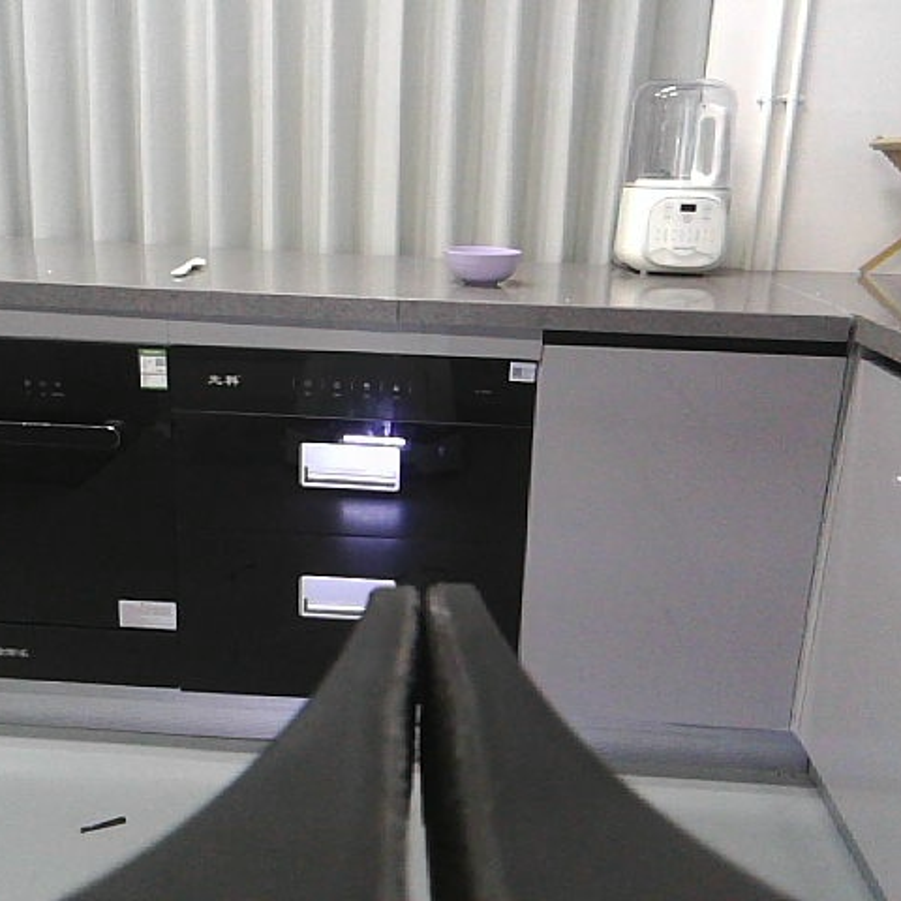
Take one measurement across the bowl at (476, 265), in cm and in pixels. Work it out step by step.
Actual span ≈ 10.9 cm
Edge pixels: (449, 265), (515, 265)
Span in the image = 515 - 449 = 66 px
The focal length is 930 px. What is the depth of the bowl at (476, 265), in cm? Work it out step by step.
Distance = focal length × actual span / span in the image = 930 × 10.9 / 66 = 153.6 cm
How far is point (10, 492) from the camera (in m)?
1.54
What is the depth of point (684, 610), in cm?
153.9
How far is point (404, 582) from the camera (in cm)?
155.8
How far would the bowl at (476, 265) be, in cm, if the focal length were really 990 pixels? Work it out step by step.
Distance = focal length × actual span / span in the image = 990 × 10.9 / 66 = 163.5 cm
